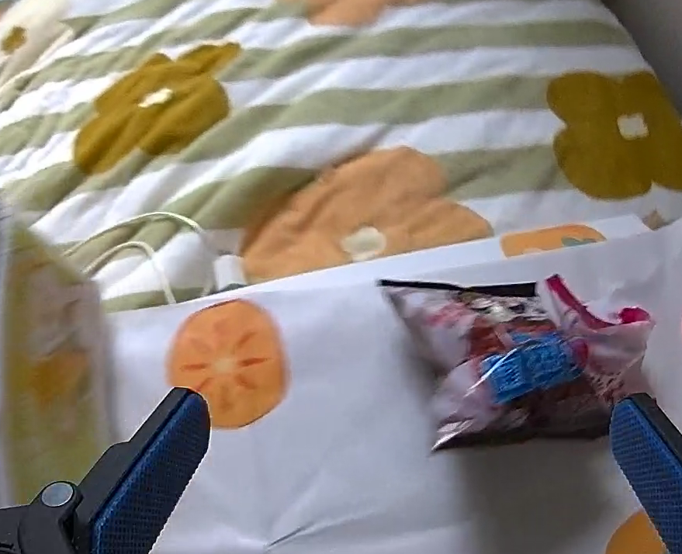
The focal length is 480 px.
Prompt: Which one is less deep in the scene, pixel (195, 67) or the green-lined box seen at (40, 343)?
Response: the green-lined box seen at (40, 343)

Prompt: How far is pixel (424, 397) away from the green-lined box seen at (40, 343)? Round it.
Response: ~25 cm

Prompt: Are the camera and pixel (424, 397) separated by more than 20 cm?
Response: yep

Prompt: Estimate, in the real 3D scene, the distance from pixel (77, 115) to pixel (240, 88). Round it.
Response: ~32 cm

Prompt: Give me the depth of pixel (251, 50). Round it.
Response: ~76 cm

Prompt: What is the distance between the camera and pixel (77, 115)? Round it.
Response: ~73 cm

